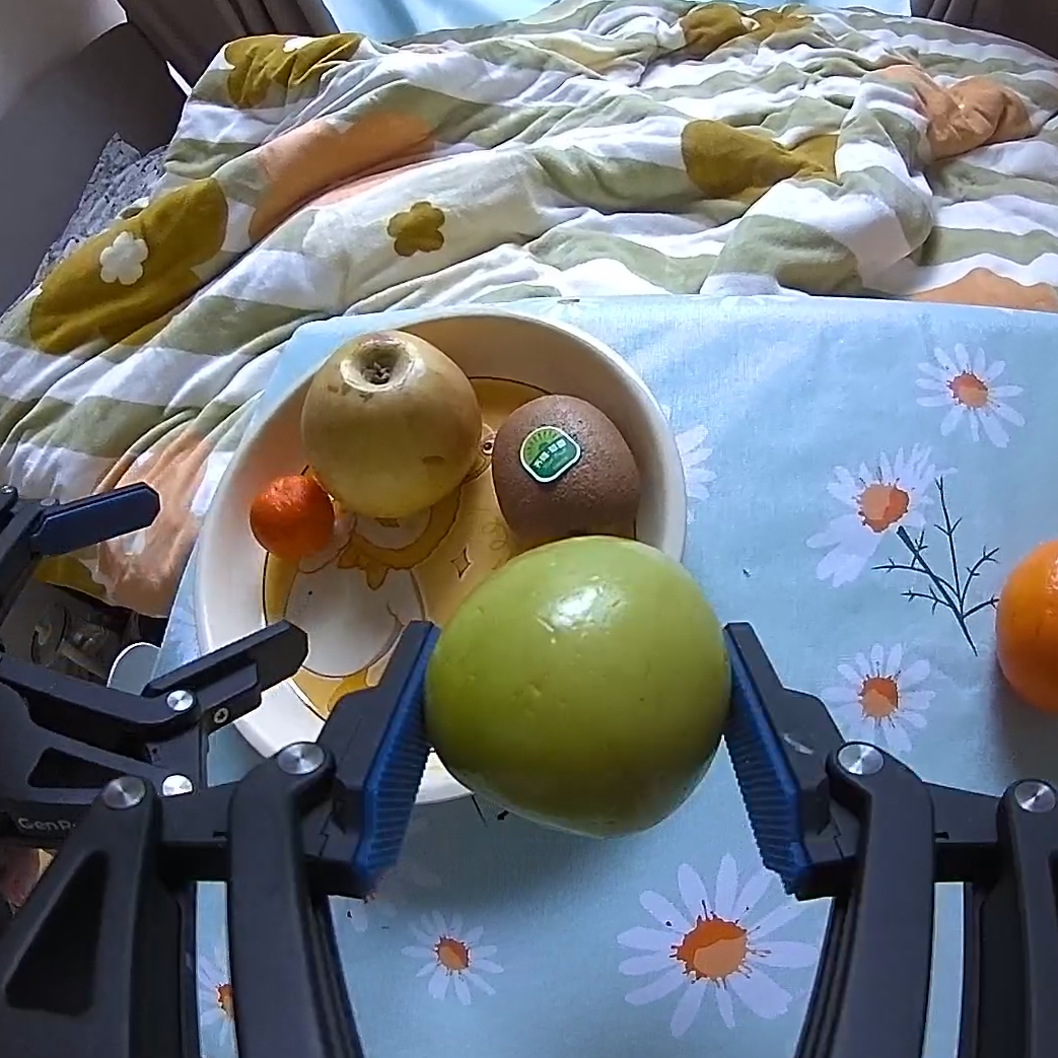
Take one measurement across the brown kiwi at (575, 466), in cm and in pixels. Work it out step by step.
True size ≈ 4.9 cm
Opposite edges: (492, 475), (636, 461)
Size in pixels = sqrt((636 - 492)^2 + (475 - 461)^2) = 145 px
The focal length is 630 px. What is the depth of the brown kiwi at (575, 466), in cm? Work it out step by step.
Distance from the camera = focal length * true size / size in pixels = 630 * 4.9 / 145 = 21.3 cm
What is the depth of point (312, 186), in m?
0.684
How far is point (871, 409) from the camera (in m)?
0.239
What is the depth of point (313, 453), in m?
0.220
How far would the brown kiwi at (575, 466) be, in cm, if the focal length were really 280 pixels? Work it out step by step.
Distance from the camera = focal length * true size / size in pixels = 280 * 4.9 / 145 = 9.5 cm
